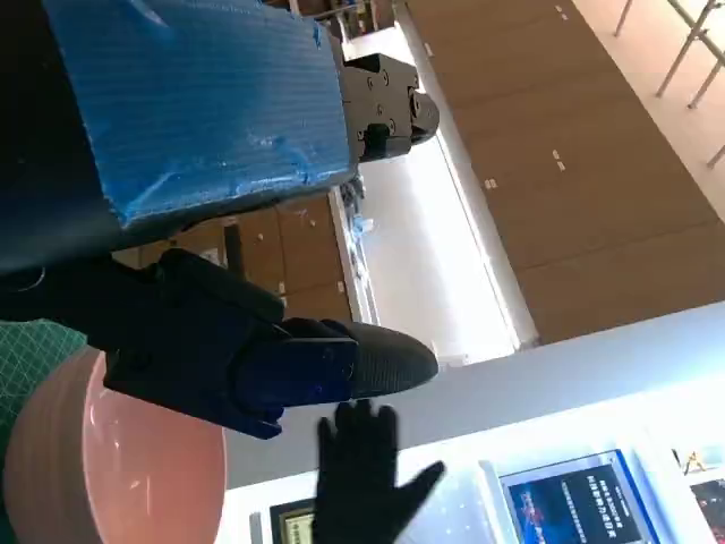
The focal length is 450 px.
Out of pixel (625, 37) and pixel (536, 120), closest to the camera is pixel (536, 120).
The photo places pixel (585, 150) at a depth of 2.1 m.
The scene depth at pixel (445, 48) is 2.6 m.
